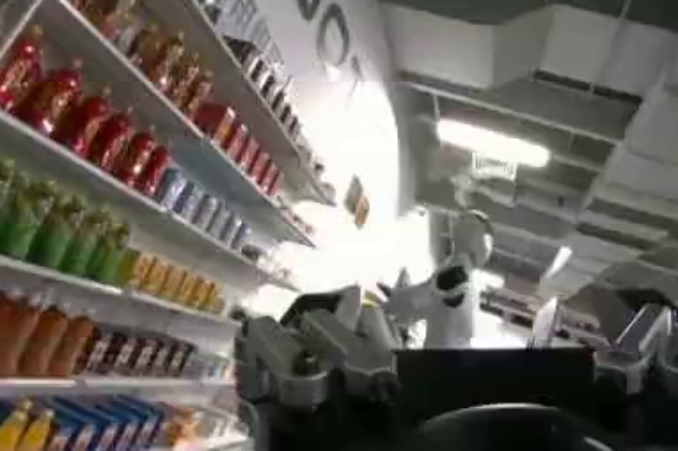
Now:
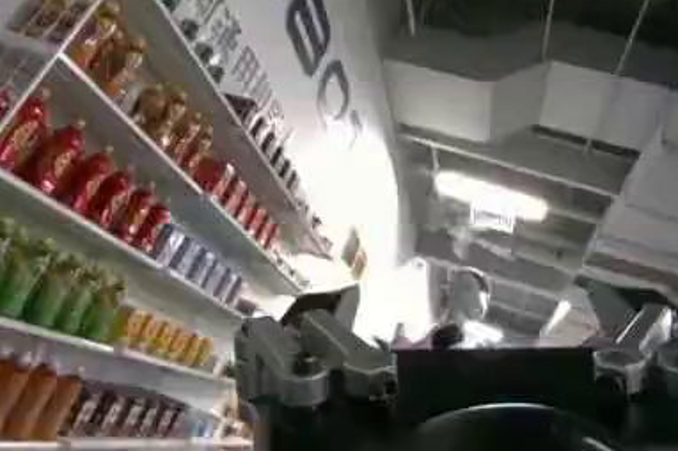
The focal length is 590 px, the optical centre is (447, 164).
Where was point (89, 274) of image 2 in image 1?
[94, 217]
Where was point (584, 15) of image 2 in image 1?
out of view
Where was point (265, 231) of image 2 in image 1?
[268, 177]
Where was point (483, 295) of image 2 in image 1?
[487, 237]
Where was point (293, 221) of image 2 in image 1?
[296, 167]
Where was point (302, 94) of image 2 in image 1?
[301, 39]
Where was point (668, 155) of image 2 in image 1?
[671, 101]
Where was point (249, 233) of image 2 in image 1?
[252, 179]
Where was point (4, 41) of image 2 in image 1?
out of view
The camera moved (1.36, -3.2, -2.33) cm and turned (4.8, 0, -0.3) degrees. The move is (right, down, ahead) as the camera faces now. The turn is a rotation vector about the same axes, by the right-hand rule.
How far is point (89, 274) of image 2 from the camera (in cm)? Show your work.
Match in image 1: (94, 217)
Lens distortion: small
Without the rotation = (94, 217) rotated by (-4.8, 0, 0.3) degrees = (90, 265)
Parallax in y = 265 - 274 = -9 px, too small to triangulate
Estimated depth ≈ 174.7 cm
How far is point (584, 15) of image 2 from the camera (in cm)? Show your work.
Match in image 1: out of view, so can't triangulate
Estimated depth ≈ 485.4 cm
